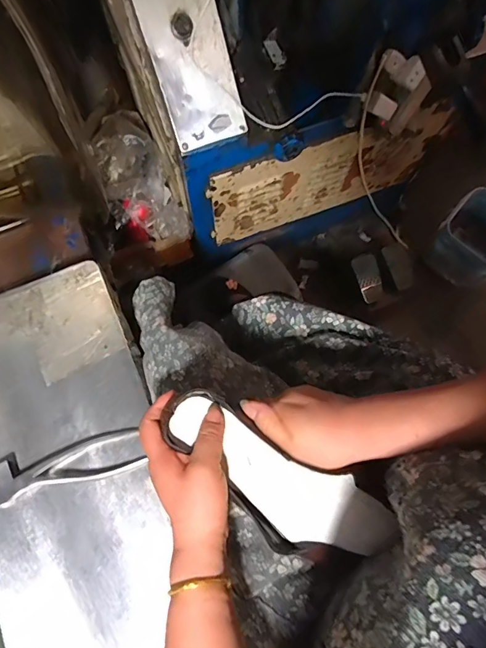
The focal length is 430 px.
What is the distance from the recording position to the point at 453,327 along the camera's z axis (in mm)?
1524

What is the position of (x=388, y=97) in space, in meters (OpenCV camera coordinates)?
(0.275, -0.429, 0.810)

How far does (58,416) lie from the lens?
20.08 inches

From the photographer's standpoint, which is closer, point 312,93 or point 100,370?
point 100,370

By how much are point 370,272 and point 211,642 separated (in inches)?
44.34

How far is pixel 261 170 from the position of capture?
2.837ft

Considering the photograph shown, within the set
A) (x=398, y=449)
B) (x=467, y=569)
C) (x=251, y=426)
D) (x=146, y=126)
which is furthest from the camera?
(x=146, y=126)

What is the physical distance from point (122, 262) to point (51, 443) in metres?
0.618

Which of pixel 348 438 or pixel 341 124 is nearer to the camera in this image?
pixel 348 438

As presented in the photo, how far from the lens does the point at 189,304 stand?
3.701ft

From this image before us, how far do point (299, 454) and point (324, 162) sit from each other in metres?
0.729

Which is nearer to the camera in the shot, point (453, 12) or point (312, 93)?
point (453, 12)

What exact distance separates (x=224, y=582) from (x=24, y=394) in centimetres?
32.9

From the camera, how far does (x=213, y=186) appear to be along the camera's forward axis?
2.848 feet

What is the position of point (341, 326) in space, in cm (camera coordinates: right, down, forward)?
(13.5, 0.4, 57.9)

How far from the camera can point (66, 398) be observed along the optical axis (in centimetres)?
51.7

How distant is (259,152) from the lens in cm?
83.3

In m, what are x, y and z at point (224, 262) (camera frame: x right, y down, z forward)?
(-0.051, -0.174, 1.209)

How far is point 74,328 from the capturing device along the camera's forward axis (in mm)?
538

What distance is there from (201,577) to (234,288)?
84.2 centimetres

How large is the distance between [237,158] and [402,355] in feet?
1.690

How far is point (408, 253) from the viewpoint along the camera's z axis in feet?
4.247

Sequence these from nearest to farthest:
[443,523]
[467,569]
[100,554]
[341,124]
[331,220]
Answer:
1. [467,569]
2. [443,523]
3. [100,554]
4. [341,124]
5. [331,220]
